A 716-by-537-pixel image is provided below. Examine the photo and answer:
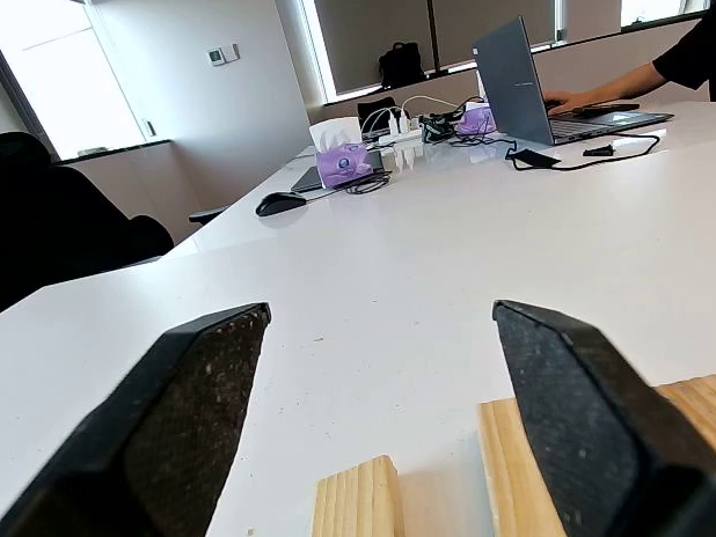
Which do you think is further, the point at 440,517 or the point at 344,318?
the point at 344,318

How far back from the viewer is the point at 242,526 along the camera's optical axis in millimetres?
167

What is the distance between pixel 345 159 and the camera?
2.560 feet

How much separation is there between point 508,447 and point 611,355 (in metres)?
0.111

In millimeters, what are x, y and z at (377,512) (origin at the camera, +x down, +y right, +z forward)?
(98, 8, 136)

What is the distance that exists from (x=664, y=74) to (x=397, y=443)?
1.215m

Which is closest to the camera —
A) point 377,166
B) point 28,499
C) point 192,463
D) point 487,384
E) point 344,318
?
point 28,499

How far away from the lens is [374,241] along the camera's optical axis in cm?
48.9

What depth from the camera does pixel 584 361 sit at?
5.8 centimetres

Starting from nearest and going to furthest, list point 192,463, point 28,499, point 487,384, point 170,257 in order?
point 28,499 → point 192,463 → point 487,384 → point 170,257

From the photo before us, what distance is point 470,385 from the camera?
8.58 inches

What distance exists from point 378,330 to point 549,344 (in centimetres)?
23.1

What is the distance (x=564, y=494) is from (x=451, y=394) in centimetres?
16.0

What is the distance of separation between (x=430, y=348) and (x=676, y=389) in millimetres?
140

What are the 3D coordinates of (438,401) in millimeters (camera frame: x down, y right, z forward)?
(83, 50, 213)

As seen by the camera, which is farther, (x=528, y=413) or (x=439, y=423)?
(x=439, y=423)

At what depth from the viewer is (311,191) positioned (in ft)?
2.931

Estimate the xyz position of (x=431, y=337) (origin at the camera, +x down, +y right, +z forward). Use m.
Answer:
(0.054, 0.058, 0.271)

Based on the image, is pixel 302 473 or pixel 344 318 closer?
pixel 302 473

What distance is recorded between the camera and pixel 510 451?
14.5 cm

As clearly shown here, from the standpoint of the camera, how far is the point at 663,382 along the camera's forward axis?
185 millimetres

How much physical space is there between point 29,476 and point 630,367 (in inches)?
13.45

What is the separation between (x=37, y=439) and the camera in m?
0.265
